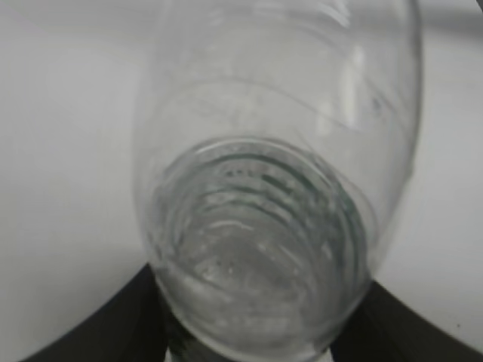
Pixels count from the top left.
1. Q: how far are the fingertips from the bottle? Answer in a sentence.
The bottle sits 82 mm from the gripper's fingertips.
